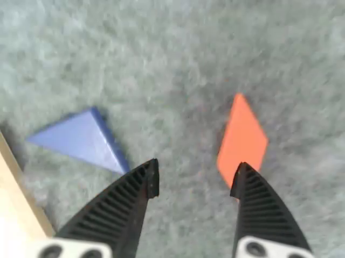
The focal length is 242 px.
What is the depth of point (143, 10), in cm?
14.7
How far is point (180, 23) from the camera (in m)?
0.148
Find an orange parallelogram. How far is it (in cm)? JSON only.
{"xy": [242, 141], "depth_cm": 15.1}
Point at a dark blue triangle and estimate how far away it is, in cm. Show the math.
Pixel: (81, 139)
Edges: (77, 157), (94, 107)
Apparent size = sqrt((94 - 77)^2 + (157 - 107)^2) = 53 px
Real size: about 3.3 cm
Depth = focal length * real size / apparent size = 242 * 3.3 / 53 = 15.1 cm
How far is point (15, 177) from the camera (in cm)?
15.0
